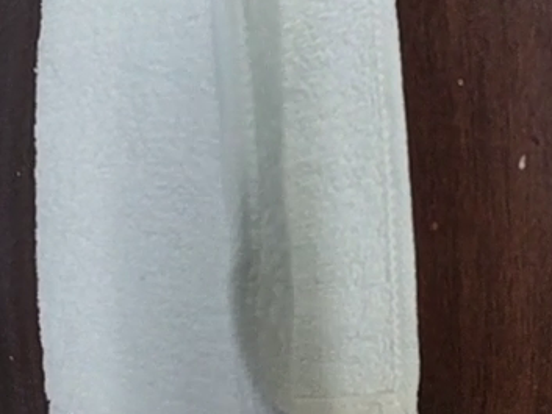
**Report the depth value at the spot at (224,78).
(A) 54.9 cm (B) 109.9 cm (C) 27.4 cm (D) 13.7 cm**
(D) 13.7 cm

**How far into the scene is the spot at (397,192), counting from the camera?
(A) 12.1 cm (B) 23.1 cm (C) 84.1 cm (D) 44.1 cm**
(A) 12.1 cm

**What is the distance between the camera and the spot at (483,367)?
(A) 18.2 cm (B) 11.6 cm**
(B) 11.6 cm

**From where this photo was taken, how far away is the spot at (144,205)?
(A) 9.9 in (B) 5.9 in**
(B) 5.9 in

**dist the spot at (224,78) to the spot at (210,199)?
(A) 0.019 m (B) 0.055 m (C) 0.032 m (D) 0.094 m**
(C) 0.032 m

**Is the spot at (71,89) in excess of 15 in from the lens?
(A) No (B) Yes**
(A) No

